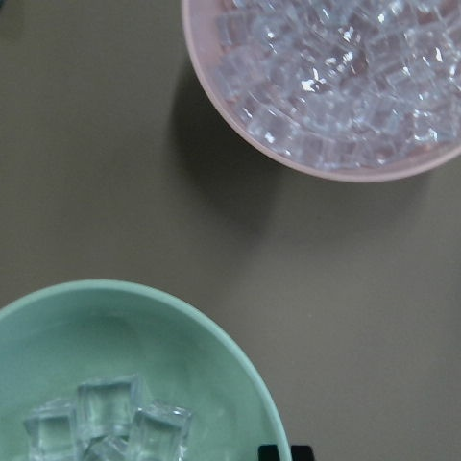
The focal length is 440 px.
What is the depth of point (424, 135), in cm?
26.9
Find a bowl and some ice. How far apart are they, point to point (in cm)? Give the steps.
Bowl: pixel (74, 331), depth ~ 18.3 cm
Ice: pixel (161, 426), depth ~ 19.0 cm
Gap across the image ~ 5.5 cm
Depth gap = 19.0 - 18.3 = 0.7 cm
Total distance = sqrt(gap across the image**2 + depth gap**2) = sqrt(5.5**2 + 0.7**2) = 5.5 cm
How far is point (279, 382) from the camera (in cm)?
34.4
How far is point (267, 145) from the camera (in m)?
0.257
